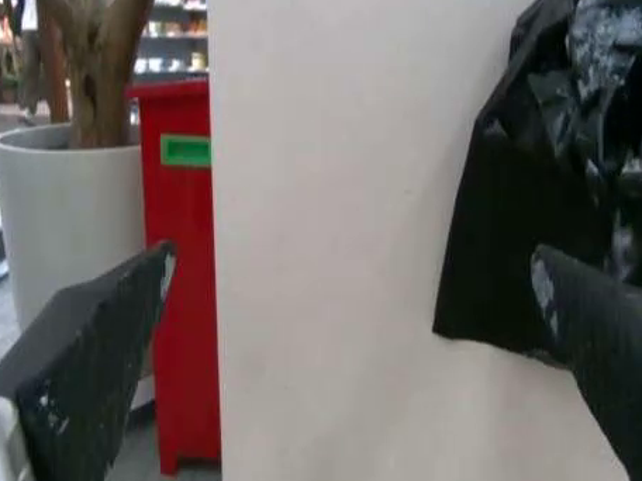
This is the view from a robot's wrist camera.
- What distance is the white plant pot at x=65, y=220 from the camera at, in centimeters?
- 84 cm, roughly.
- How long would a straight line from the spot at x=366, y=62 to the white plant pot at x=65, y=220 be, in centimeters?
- Around 61 cm.
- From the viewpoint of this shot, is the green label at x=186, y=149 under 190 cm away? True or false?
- true
